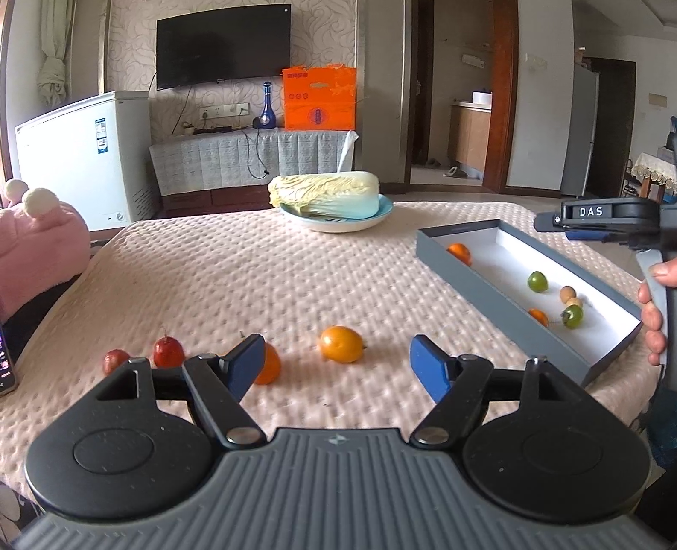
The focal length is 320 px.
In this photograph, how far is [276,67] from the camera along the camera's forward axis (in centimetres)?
174.2

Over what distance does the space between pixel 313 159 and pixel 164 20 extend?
59.34 inches

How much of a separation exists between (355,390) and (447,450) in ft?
0.675

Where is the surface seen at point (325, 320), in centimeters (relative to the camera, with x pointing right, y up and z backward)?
(-1.4, -4.7, -33.2)

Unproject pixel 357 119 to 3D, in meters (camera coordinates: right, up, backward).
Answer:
(0.130, 1.085, -2.048)

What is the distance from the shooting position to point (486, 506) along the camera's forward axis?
1.52 inches

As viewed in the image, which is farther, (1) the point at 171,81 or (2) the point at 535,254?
(1) the point at 171,81

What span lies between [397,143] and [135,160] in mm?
1803

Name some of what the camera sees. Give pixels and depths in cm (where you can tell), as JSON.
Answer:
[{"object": "orange-yellow fruit", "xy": [342, 343], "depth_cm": 26.9}, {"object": "table", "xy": [263, 272], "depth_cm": 41.5}, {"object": "pale blue plate", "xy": [384, 211], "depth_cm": 55.7}, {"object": "cabbage", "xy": [325, 193], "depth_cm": 53.1}, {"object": "grey box", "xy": [502, 293]}]

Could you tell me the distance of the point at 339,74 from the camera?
150.5 cm

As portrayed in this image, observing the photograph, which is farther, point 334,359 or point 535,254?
point 535,254

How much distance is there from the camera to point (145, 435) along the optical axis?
53 millimetres

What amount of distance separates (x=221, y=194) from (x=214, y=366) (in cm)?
187.9

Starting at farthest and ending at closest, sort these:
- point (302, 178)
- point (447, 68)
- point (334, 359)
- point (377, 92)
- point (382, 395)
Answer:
point (447, 68) → point (377, 92) → point (302, 178) → point (334, 359) → point (382, 395)

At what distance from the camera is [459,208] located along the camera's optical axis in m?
0.668

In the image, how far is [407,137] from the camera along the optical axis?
7.172 feet

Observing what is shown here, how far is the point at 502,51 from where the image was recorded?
6.522 feet

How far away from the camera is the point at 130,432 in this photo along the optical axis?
0.171ft
